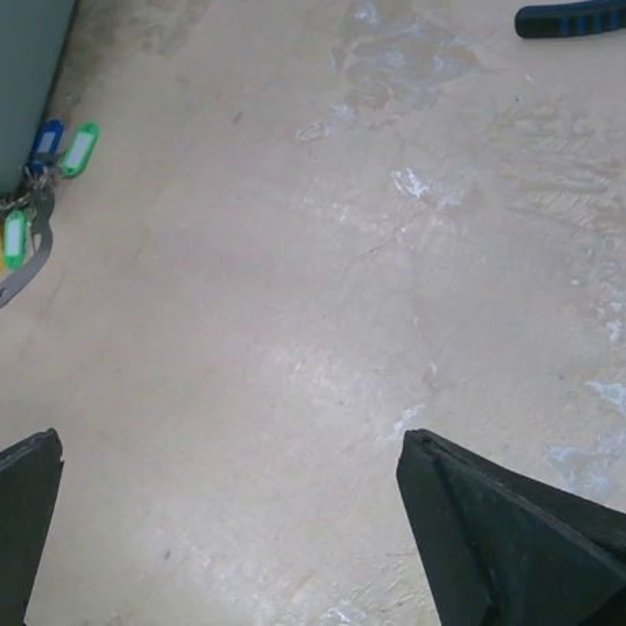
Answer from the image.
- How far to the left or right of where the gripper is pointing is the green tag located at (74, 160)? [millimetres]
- That's 129 millimetres to the left.
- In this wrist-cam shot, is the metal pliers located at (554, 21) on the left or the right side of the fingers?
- Right, judging by the image.
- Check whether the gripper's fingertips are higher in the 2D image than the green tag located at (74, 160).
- No.
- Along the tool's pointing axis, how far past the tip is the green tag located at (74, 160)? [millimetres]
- 358 millimetres forward.
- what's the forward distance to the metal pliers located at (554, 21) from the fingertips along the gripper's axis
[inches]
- 9.8 inches from the fingertips.
